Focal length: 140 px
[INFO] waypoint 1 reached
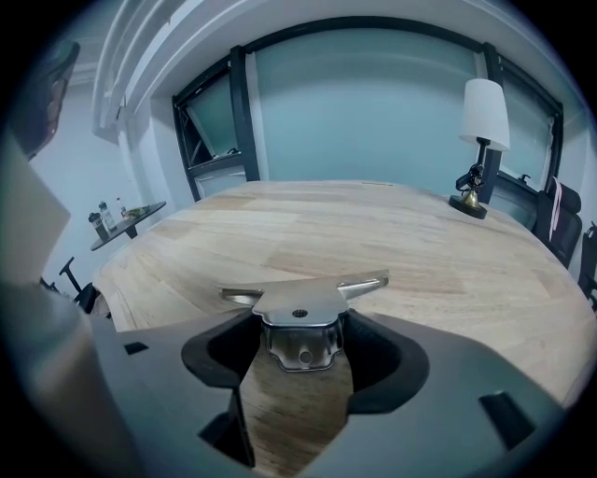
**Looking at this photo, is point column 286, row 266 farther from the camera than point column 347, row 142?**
no

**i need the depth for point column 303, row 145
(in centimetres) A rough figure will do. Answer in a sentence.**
The camera is separated from point column 303, row 145 by 84cm.

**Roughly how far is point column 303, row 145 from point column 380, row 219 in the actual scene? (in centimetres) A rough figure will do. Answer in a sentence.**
From point column 303, row 145 to point column 380, row 219 it is 86cm.

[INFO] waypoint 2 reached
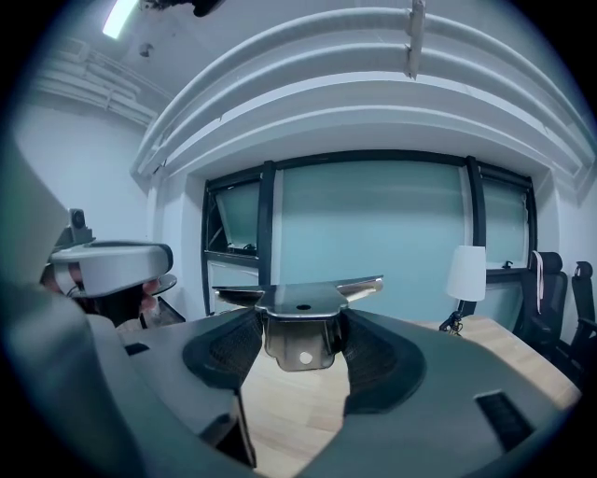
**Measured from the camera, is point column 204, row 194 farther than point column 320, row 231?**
yes

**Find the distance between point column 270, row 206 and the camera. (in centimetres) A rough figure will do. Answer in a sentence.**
From where the picture was taken, point column 270, row 206 is about 117cm away.

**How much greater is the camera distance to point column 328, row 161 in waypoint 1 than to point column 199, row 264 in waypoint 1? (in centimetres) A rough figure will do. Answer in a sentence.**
From the viewpoint, point column 328, row 161 in waypoint 1 is farther than point column 199, row 264 in waypoint 1 by approximately 68cm.

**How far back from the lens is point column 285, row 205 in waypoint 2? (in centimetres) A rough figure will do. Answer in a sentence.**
The z-distance from the camera to point column 285, row 205 in waypoint 2 is 117cm.

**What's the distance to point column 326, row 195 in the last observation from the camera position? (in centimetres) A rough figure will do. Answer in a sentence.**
The depth of point column 326, row 195 in the last observation is 104cm.

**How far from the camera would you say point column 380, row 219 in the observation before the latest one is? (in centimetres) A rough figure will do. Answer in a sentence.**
The camera is separated from point column 380, row 219 in the observation before the latest one by 24cm.

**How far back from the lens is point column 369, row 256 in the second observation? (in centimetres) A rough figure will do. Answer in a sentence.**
The distance between the lens and point column 369, row 256 in the second observation is 93cm.

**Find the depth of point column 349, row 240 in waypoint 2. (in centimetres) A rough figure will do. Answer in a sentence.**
The estimated depth of point column 349, row 240 in waypoint 2 from the camera is 99cm.

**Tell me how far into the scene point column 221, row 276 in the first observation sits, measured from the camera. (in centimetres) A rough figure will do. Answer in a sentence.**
The distance from the camera to point column 221, row 276 in the first observation is 15cm.

